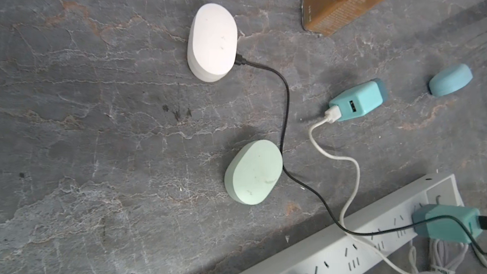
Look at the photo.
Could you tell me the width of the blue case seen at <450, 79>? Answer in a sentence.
Side to side, the width of the blue case seen at <450, 79> is about 0.035 m.

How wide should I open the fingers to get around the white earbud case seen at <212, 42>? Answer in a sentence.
The true width of the white earbud case seen at <212, 42> is 0.042 m.

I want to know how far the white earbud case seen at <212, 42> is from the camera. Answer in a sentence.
The camera is separated from the white earbud case seen at <212, 42> by 0.191 m.

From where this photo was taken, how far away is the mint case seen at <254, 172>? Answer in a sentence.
Seen from the camera, the mint case seen at <254, 172> lies at a depth of 0.198 m.

